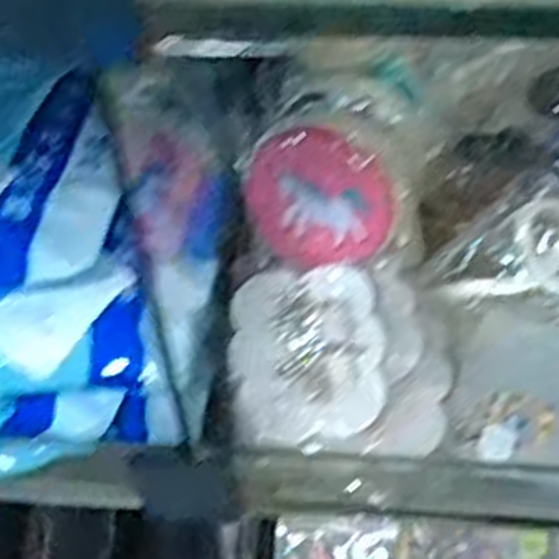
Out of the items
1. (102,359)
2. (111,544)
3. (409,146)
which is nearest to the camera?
(102,359)

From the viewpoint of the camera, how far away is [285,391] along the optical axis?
1.460 feet

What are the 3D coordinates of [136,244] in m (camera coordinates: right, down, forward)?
(-0.064, -0.016, 0.473)

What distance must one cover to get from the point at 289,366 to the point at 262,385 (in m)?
0.015

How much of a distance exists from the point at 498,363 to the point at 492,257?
4.9 cm

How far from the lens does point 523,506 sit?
0.436 m

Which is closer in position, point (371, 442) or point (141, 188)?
point (371, 442)

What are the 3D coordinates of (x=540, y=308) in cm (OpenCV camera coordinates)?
(12.2, 1.3, 48.5)

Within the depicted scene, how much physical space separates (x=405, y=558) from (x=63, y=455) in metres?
0.262

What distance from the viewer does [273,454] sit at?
0.434m

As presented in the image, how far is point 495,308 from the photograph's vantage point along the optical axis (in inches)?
19.15

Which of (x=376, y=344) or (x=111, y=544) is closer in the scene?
(x=376, y=344)

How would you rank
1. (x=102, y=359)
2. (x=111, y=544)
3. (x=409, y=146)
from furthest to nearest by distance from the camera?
1. (x=111, y=544)
2. (x=409, y=146)
3. (x=102, y=359)

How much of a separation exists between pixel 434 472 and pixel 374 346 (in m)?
0.060

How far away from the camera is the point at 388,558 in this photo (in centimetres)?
62.4

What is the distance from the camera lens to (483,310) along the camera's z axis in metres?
0.487

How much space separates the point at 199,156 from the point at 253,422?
0.126m

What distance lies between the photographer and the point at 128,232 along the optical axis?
476mm

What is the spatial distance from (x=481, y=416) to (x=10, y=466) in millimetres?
207

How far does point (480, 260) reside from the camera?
0.487 metres

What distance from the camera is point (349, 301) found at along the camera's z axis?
46.8cm

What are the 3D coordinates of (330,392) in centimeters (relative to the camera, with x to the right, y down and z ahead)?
(2.2, 4.8, 44.4)

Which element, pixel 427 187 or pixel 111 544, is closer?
pixel 427 187
